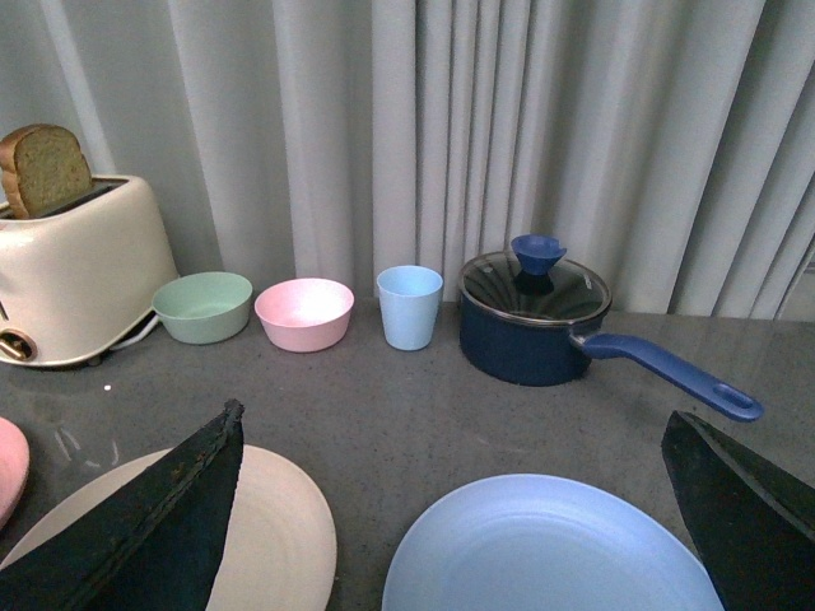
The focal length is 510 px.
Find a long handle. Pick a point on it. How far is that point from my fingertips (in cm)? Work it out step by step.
Where the fingertips would meet: pixel (447, 425), depth: about 10.0 cm
Long handle: pixel (675, 377), depth: about 43.8 cm
Ahead = object depth - fingertip depth = 43.8 - 10.0 = 33.8 cm
Right of the fingertips: about 22.5 cm
Down from the fingertips: about 3.5 cm
Distance = sqrt(ahead^2 + right^2 + down^2) = sqrt(33.8^2 + 22.5^2 + 3.5^2) = 40.8 cm
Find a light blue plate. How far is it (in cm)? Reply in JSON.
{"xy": [549, 549], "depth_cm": 37.5}
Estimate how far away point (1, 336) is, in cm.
51.5
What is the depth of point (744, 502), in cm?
7.9
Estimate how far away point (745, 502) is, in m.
0.079
